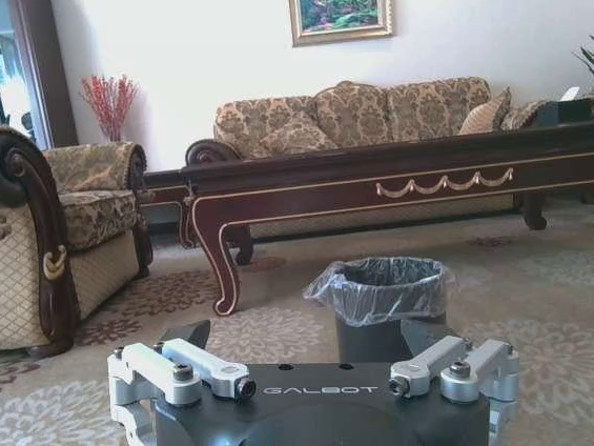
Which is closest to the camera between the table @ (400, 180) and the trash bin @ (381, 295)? The trash bin.
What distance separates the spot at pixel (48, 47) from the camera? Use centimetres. Roughly 297.0 cm.
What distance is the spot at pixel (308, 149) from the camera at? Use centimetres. Roughly 270.1 cm.
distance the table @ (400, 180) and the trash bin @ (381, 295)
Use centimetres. Roughly 71.4 cm.
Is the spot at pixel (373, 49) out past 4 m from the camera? No.
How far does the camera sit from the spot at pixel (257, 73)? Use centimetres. Roughly 326.3 cm.
